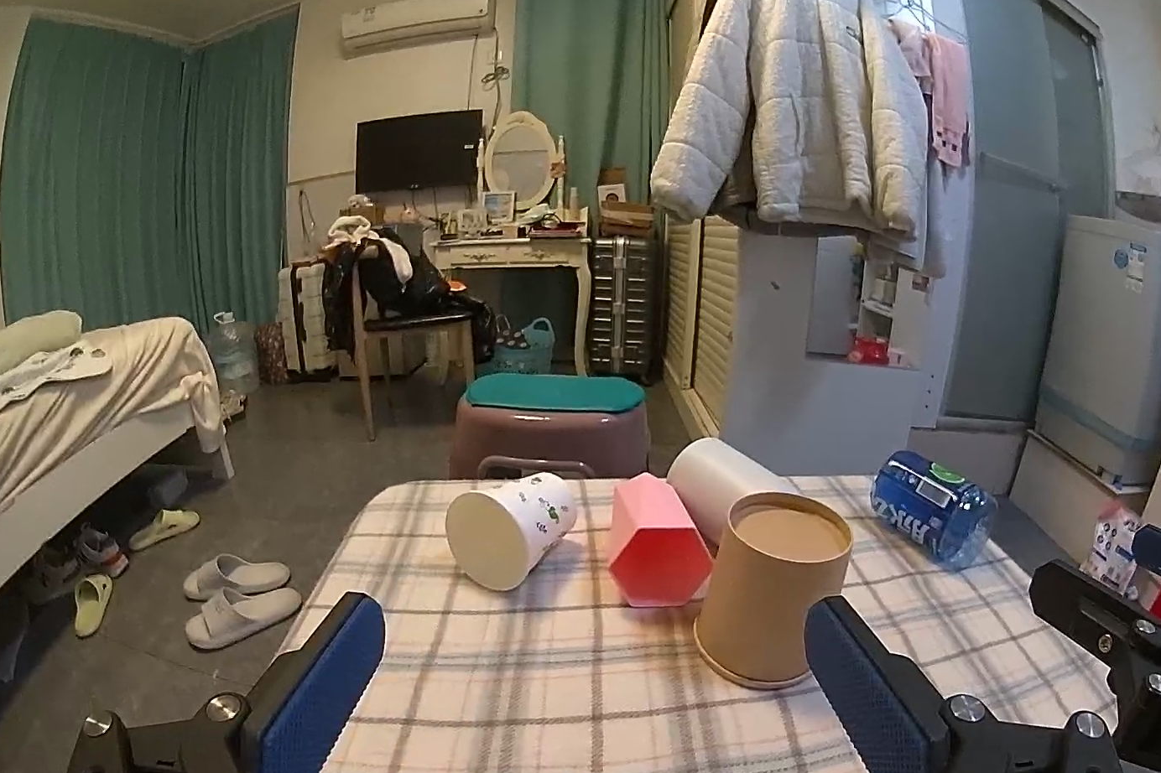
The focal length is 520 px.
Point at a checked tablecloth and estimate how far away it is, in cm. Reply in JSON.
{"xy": [580, 751], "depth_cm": 22.7}
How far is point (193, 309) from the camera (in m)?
2.733
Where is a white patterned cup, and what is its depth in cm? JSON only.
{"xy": [512, 537], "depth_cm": 32.2}
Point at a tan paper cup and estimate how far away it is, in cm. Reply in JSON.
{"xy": [768, 600], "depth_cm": 24.6}
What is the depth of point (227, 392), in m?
2.148
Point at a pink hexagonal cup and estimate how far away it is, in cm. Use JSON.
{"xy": [659, 554], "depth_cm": 31.7}
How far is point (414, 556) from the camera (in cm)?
37.4
